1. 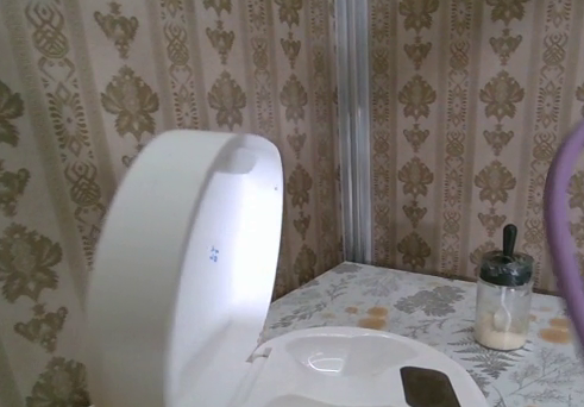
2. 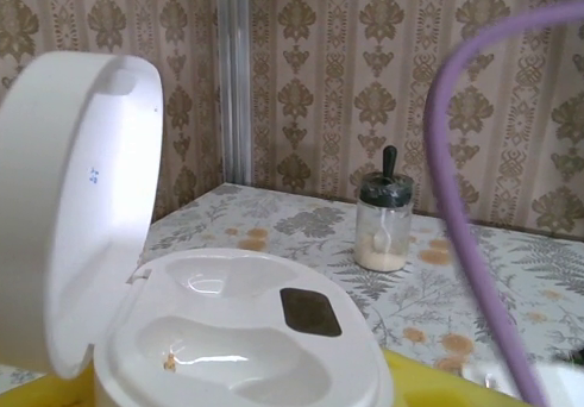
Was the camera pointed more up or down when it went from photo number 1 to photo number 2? down
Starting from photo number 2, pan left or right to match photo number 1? left
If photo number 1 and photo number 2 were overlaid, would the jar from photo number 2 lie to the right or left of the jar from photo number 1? left
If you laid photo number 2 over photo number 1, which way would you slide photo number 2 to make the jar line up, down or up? down
